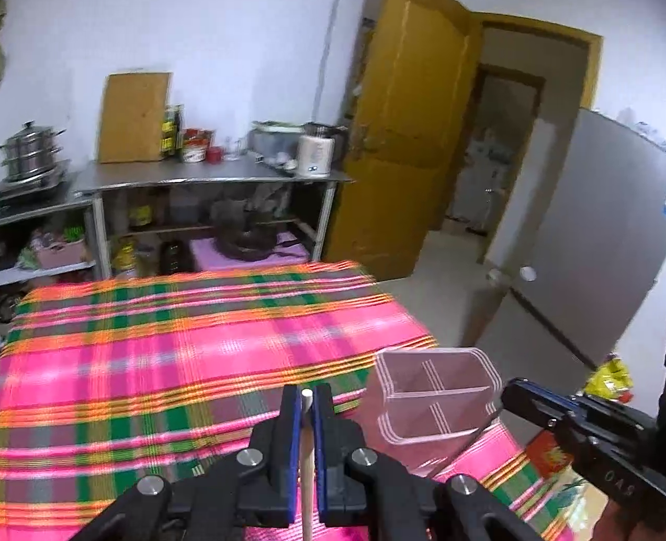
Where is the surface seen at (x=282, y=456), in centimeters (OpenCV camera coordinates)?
(-1.3, 4.8, 7.4)

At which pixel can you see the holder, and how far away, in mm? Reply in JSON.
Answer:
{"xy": [435, 395], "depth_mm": 309}

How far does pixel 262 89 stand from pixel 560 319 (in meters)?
1.65

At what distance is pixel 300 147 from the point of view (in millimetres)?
1338

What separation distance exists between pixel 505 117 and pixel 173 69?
324.6cm

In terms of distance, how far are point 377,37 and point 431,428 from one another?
61.87 inches

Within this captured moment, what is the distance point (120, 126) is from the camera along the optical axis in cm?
111.6

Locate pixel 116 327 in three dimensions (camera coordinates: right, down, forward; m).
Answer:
(-0.345, 0.083, 0.425)

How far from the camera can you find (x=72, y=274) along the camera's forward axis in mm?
959

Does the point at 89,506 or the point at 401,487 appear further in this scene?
the point at 89,506

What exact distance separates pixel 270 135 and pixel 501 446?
1.45 meters

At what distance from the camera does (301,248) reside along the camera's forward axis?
1.56 m

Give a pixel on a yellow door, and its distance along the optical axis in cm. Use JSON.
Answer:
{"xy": [406, 124], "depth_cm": 156.9}

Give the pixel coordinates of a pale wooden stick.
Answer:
(307,479)

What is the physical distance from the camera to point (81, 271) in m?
0.98

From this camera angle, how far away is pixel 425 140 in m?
1.70

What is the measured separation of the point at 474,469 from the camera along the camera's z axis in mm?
351

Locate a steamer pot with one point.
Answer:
(30, 152)

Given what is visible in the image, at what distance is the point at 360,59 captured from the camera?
155.6 cm

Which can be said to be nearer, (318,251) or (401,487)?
(401,487)

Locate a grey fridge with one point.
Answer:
(597,244)

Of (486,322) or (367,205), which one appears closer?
(367,205)
